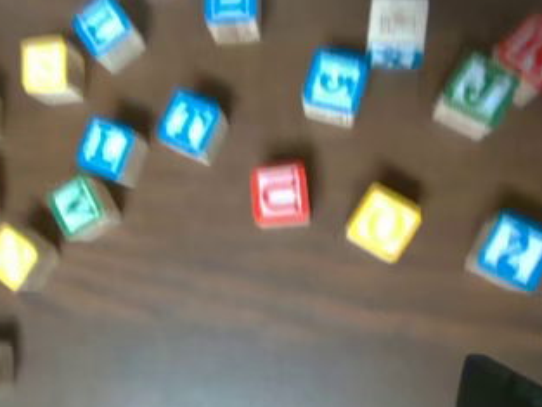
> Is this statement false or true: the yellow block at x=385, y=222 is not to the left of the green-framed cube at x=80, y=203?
true
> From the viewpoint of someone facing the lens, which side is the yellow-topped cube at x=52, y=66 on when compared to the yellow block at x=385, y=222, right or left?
right
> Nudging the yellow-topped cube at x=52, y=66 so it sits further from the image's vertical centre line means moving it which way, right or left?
left
